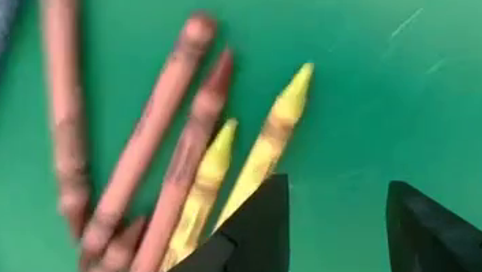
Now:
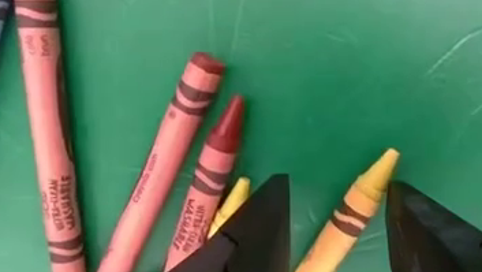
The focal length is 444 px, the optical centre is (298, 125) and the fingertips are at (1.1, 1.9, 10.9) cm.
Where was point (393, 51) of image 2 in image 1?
[362, 17]
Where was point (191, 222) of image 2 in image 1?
[184, 158]
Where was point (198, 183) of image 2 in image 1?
[192, 123]
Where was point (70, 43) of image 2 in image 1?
[86, 1]
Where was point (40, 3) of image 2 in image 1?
out of view
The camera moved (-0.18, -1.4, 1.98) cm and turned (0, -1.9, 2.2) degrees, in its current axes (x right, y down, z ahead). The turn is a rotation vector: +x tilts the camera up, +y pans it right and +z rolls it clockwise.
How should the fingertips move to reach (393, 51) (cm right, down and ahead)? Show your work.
Match in image 1: (362, 17)
Lens distortion: small
With the camera's turn undone = (362, 17) rotated by (0, 1.9, -2.2) degrees = (373, 14)
Shift in y = 14 - 51 = -37 px
Pixels from centre = 14 - 125 = -111 px
Depth = (focal length * move down - pixels from centre * move ahead) / shift = (444 * (-1.4) - (-111) * 1.98) / (-37) = (-621.6 - (-219.78)) / (-37) = -401.82 / (-37) = 10.9 cm
Right of the camera = (x - centre x) * depth / focal length = (393 - 298) * 10.9 / 444 = 2.3 cm
Down from the camera = (y - centre y) * depth / focal length = (51 - 125) * 10.9 / 444 = -1.8 cm
From the fingertips = (right, down, depth) - fingertips = (2.3, -1.8, 10.9) - (1.1, 1.9, 10.9) = (1.2, -3.7, 0.0) cm
Between the fingers? no
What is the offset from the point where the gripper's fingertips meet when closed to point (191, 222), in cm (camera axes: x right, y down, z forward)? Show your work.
Match in image 1: (184, 158)
Lens distortion: small
With the camera's turn undone = (184, 158) rotated by (0, 1.9, -2.2) degrees = (201, 162)
Shift in y = 162 - 222 = -60 px
Pixels from centre = 162 - 125 = 37 px
Depth = (focal length * move down - pixels from centre * move ahead) / shift = (444 * (-1.4) - 37 * 1.98) / (-60) = (-621.6 - 73.26) / (-60) = -694.86 / (-60) = 11.6 cm
Right of the camera = (x - centre x) * depth / focal length = (191 - 298) * 11.6 / 444 = -2.8 cm
Down from the camera = (y - centre y) * depth / focal length = (222 - 125) * 11.6 / 444 = 2.5 cm
From the fingertips = (right, down, depth) - fingertips = (-2.8, 2.5, 11.6) - (1.1, 1.9, 10.9) = (-3.9, 0.6, 0.7) cm
Between the fingers? maybe
